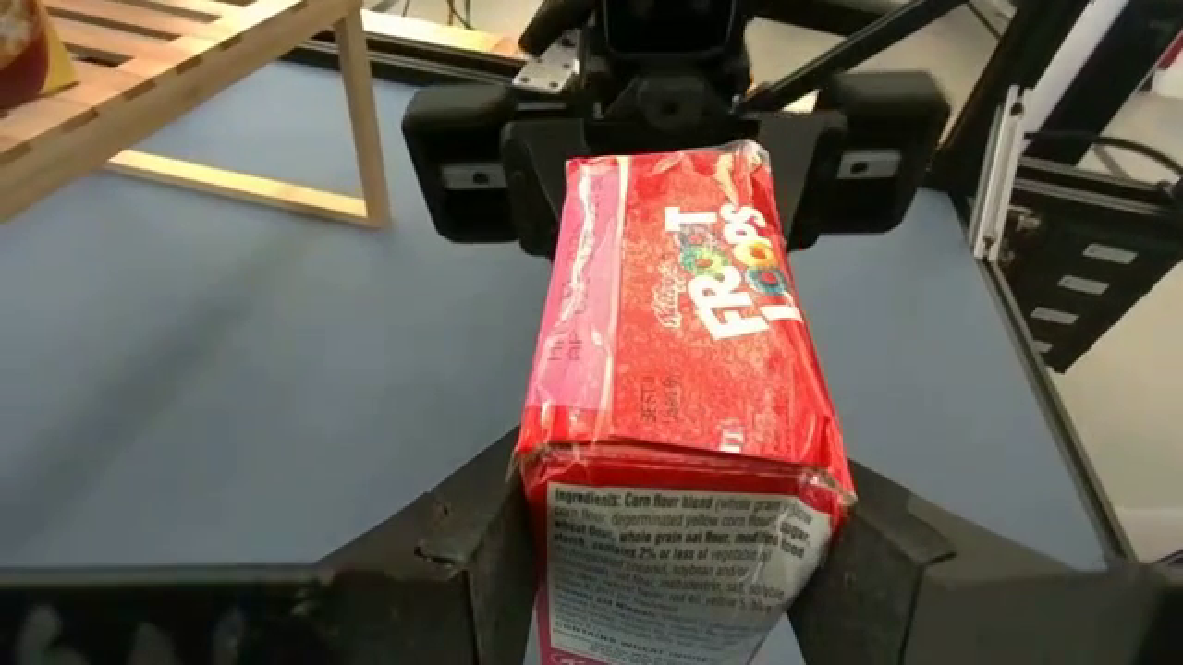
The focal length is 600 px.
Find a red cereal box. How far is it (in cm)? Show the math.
Location: (679, 453)
Opposite edges: (522, 430), (826, 389)
Size in the image = sqrt((826 - 522)^2 + (430 - 389)^2) = 307 px
Real size: about 3.9 cm
Distance = focal length * real size / size in the image = 600 * 3.9 / 307 = 7.6 cm
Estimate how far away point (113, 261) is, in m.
0.389
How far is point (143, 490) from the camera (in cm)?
28.2
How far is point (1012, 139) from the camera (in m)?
0.517
